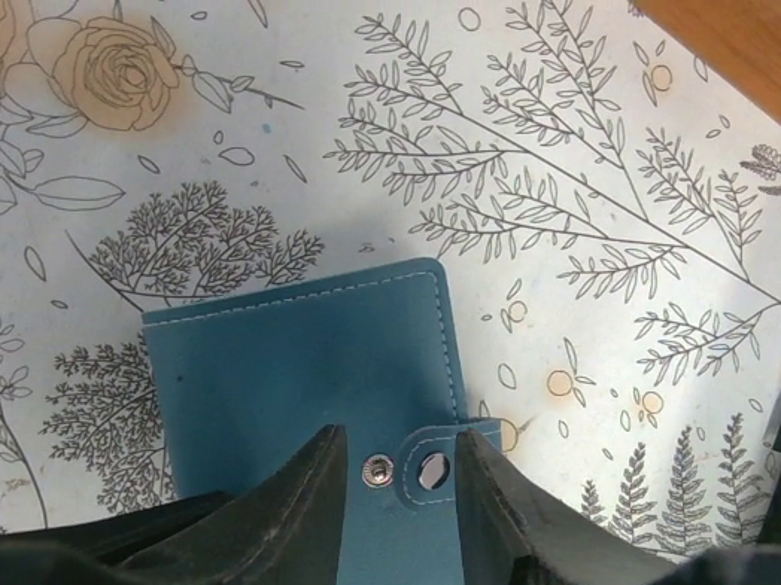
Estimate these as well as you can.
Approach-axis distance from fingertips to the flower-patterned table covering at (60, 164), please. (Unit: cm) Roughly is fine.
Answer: 6
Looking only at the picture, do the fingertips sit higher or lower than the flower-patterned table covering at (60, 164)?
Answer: lower
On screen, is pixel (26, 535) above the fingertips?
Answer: no
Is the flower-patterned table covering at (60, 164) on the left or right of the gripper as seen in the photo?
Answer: left
